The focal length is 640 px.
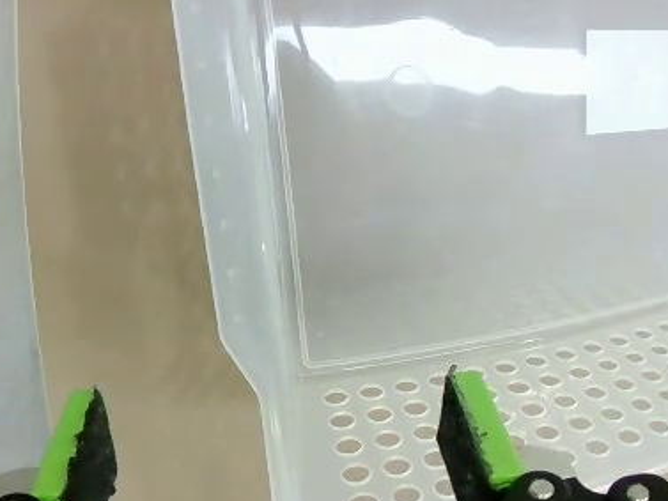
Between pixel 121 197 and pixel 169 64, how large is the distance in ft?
0.141

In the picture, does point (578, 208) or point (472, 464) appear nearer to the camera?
point (472, 464)

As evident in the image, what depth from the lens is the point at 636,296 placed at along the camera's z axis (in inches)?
9.26

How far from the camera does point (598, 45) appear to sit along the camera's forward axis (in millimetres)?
196

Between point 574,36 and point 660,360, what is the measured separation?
11.8 cm

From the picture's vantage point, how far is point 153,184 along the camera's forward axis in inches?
7.37

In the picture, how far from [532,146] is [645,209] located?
0.057m

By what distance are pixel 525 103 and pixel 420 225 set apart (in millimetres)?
53

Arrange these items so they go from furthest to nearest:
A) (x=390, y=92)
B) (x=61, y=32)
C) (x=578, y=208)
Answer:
1. (x=578, y=208)
2. (x=390, y=92)
3. (x=61, y=32)

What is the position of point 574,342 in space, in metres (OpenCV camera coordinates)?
(0.090, 0.035, 0.228)

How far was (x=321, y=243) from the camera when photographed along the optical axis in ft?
0.668

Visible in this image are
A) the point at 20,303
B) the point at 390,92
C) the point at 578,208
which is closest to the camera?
the point at 390,92

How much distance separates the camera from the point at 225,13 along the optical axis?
0.351 ft

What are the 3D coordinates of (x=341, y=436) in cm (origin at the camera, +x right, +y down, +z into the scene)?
(0.3, 5.7, 19.3)

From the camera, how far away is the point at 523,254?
0.717ft

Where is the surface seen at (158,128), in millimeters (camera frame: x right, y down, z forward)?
(-51, -36, 182)

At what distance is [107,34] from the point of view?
16.9 centimetres

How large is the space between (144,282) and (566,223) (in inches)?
5.69

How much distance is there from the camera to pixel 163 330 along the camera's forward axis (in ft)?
0.672

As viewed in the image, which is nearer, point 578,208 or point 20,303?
point 578,208

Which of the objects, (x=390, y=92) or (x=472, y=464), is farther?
(x=390, y=92)

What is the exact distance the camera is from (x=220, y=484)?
0.759 ft

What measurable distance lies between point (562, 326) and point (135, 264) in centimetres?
15.6
